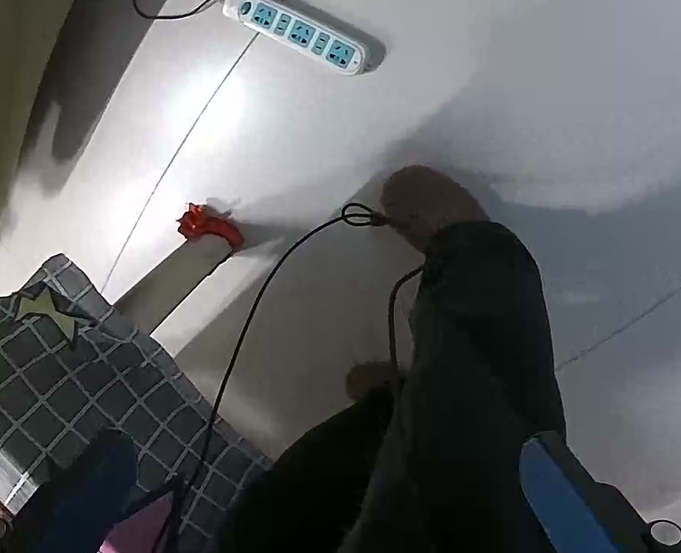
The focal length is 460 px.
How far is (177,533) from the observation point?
405 mm

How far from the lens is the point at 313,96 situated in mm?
646

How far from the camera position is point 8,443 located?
33.6 centimetres

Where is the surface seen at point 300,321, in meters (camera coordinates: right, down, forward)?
(-0.074, 0.083, 0.857)

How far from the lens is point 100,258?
0.95 meters

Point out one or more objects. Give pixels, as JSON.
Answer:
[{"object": "black cable", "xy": [246, 327]}]

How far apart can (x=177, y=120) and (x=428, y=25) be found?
1.441ft

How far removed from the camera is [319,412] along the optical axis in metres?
0.96

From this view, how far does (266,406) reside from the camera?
3.296 ft

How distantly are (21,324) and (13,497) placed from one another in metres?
0.27

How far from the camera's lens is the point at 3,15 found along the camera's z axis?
1.387ft

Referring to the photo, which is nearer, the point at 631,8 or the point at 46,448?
the point at 46,448

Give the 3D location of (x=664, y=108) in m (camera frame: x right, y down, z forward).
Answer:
(0.442, -0.234, 0.491)

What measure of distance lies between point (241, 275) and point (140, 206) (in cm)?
24.8

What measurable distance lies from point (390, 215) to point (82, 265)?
2.460ft

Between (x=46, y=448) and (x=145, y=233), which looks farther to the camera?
(x=145, y=233)

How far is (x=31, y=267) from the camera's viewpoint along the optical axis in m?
1.06

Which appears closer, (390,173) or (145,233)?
(390,173)
